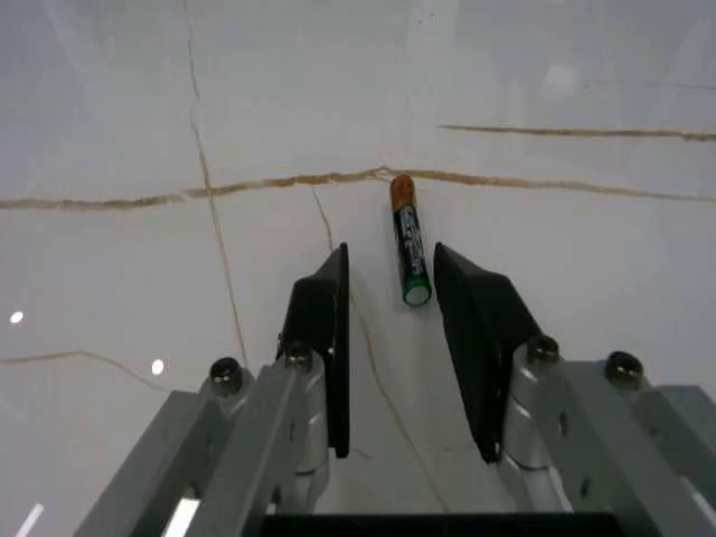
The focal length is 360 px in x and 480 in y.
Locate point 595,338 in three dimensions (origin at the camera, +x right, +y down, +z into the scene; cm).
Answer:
(7.5, 1.6, 11.0)

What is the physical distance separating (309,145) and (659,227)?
0.141m

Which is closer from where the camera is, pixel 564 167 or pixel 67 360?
pixel 67 360

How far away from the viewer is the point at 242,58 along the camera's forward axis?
0.217 m

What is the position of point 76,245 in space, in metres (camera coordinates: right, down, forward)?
(-0.114, -0.008, 0.148)

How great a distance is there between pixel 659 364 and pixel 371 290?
87mm

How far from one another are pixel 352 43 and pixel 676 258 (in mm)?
176

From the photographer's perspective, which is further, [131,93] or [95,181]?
[131,93]

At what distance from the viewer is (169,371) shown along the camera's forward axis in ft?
0.379

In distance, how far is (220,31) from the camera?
239mm

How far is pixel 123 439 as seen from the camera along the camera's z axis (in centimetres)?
10.5

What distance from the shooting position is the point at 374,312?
121 mm

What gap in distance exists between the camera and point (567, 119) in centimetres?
16.5

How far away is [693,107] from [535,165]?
0.082 metres

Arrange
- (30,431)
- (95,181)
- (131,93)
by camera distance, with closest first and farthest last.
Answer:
(30,431) < (95,181) < (131,93)

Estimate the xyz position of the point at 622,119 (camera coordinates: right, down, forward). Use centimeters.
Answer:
(12.3, -5.2, 16.3)

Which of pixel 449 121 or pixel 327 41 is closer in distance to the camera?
pixel 449 121

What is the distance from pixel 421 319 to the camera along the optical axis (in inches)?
4.66

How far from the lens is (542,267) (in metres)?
0.125

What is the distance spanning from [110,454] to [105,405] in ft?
0.044

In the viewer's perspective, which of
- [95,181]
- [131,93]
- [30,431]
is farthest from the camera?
[131,93]

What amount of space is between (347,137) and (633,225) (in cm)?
11.8

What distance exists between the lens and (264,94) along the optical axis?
0.195 metres
